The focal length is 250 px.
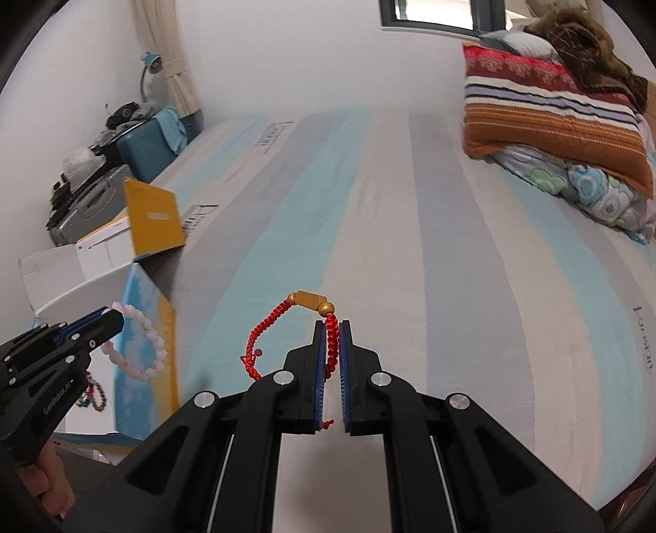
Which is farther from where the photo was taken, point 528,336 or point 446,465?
point 528,336

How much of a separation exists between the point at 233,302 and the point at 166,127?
1.096 metres

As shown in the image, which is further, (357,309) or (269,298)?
(269,298)

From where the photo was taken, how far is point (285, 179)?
2.080ft

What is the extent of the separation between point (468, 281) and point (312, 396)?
34.6cm

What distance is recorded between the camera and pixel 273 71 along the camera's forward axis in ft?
2.893

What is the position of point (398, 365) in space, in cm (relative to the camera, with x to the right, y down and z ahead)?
(7.4, 11.5, 27.2)

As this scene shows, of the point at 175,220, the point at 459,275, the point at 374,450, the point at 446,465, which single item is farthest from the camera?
the point at 175,220

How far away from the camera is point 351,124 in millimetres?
863

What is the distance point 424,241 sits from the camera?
419 mm

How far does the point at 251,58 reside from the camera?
32.65 inches

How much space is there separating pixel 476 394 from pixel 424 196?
0.427 m

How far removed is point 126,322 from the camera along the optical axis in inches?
8.29

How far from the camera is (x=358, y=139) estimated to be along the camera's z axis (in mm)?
775

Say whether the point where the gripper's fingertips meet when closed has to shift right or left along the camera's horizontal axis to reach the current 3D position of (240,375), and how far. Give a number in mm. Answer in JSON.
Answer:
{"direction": "left", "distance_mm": 119}

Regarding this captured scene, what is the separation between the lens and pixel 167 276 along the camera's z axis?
1.345 ft

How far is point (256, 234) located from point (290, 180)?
223 millimetres

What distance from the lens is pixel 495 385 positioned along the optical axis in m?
0.233

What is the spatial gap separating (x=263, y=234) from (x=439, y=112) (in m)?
0.940

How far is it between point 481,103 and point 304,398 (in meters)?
0.833

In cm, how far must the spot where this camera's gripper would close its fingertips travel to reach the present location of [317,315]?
20.4

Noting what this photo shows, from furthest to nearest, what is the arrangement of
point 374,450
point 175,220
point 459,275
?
1. point 175,220
2. point 459,275
3. point 374,450

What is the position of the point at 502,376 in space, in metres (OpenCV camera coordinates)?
(0.205, 0.134, 0.239)

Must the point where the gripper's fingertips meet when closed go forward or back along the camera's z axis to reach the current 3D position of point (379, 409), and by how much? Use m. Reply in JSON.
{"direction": "back", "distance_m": 0.064}

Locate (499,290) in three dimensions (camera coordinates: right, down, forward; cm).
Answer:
(25.1, 3.5, 32.7)

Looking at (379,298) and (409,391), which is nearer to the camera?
(409,391)

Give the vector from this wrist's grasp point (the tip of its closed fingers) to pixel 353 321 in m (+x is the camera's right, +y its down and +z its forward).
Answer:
(0.022, 0.033, 0.190)
